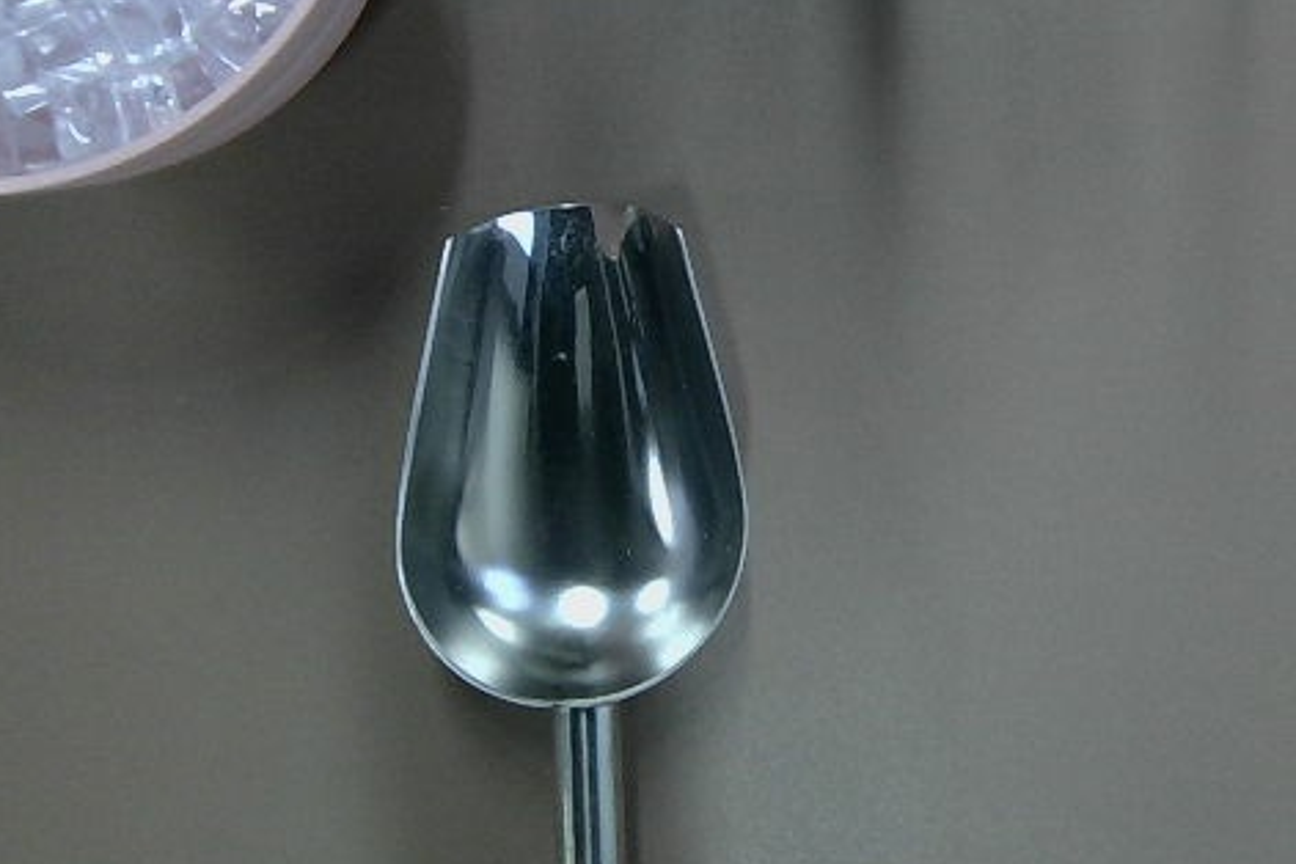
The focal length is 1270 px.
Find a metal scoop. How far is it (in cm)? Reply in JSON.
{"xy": [573, 510], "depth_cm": 37.2}
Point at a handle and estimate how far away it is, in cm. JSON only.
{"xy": [590, 793], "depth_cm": 35.1}
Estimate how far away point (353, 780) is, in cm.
39.6
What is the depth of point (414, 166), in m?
0.399
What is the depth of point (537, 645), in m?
0.358
